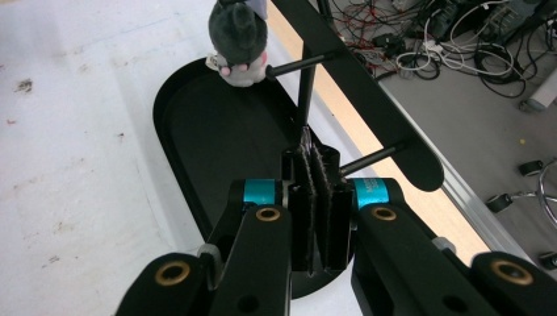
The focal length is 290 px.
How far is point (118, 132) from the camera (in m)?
0.34
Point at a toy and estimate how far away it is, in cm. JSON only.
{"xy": [238, 16], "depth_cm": 23.1}
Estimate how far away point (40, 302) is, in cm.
26.5
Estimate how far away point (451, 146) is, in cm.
112.5
